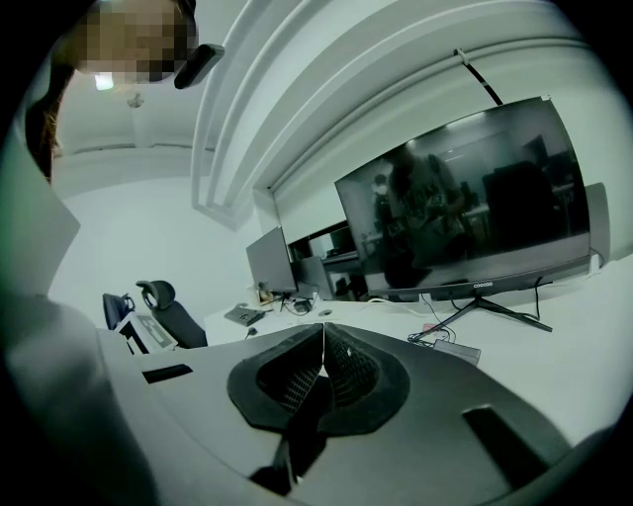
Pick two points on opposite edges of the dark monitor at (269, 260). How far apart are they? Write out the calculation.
Actual size ≈ 35.4 cm
Endpoints: (263, 236), (277, 291)
Size in pixels = √((277 - 263)² + (291 - 236)²) = 57 px
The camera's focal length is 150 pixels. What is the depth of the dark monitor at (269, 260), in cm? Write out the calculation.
Distance from the camera = focal length × actual size / size in pixels = 150 × 35.4 / 57 = 93.2 cm
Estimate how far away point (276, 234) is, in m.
0.76
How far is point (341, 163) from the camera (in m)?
0.82
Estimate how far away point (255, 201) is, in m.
1.25
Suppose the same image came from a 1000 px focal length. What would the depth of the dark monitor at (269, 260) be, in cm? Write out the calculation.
Distance from the camera = focal length × actual size / size in pixels = 1000 × 35.4 / 57 = 621.1 cm
